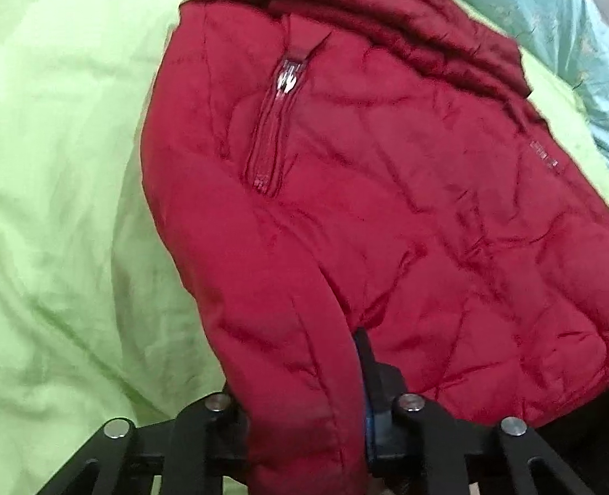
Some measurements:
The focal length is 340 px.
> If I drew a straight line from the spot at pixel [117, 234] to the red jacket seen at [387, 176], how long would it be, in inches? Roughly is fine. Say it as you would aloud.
six inches
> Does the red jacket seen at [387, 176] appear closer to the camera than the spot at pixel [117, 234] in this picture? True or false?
false
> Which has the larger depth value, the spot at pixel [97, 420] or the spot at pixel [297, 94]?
the spot at pixel [297, 94]
